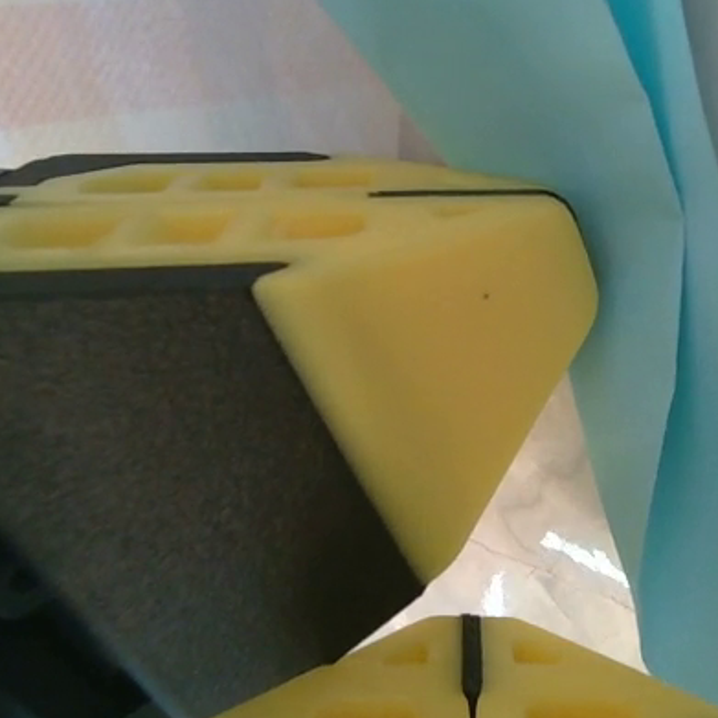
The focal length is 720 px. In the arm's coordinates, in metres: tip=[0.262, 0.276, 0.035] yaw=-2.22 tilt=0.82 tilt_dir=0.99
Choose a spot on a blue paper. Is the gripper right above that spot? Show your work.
Blue paper: pixel (533, 56)
Going straight down, the gripper lands at: (601, 558)
Gap right in the picture: about -0.011 m
Gap up in the picture: about 0.069 m
Picture right, in the arm's axes = (cos(yaw), sin(yaw)) = (cos(-2.22), sin(-2.22)) = (-0.605, -0.797)
Picture up, in the arm's axes = (-sin(yaw), cos(yaw)) = (0.797, -0.605)
Move = gap right * picture right + gap up * picture up = -0.011 * (-0.605, -0.797) + 0.069 * (0.797, -0.605) = (0.062, -0.033) m
Goal = tip + move = (0.262, 0.276) + (0.062, -0.033) = (0.324, 0.243) m
Length of the move = sqrt(0.062^2 + (-0.033)^2) = 0.070 m
Lined up (within 0.02 m)? 0.070 >= 0.02, so no
